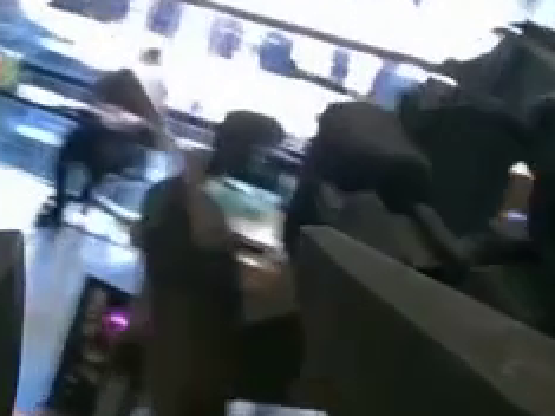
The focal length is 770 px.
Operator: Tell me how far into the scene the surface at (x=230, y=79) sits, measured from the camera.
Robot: 15.1 ft
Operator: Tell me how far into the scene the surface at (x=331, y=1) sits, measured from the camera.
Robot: 15.0 ft
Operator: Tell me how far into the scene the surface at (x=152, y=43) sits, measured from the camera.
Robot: 15.1 ft
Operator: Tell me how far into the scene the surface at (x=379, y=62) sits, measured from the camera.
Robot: 15.1 ft
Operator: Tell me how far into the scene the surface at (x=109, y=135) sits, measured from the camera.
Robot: 14.6 ft
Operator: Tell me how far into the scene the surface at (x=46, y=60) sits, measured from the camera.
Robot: 15.0 ft
